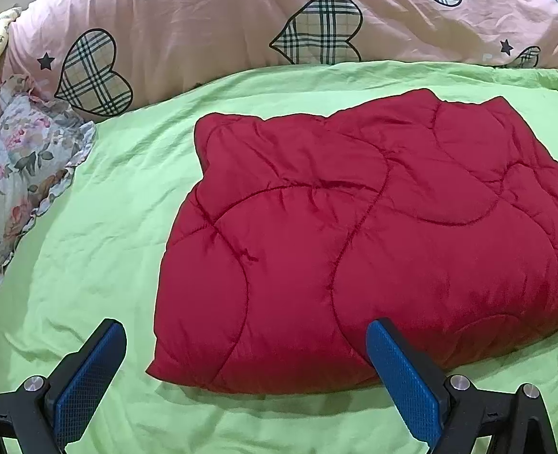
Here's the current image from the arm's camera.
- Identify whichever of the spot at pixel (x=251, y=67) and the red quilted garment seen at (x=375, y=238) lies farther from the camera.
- The spot at pixel (x=251, y=67)
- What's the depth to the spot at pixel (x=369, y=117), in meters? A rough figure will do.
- 0.30 meters
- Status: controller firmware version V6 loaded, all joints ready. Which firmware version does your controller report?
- My controller reports firmware version V6.
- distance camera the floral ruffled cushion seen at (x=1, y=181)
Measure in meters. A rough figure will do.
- 0.35 meters
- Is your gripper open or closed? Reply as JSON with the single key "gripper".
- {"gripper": "open"}
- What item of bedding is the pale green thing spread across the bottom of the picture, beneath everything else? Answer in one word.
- Sheet
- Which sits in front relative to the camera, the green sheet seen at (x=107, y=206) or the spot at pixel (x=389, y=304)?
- The spot at pixel (x=389, y=304)
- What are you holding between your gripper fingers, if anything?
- I'm not holding anything between my fingers.
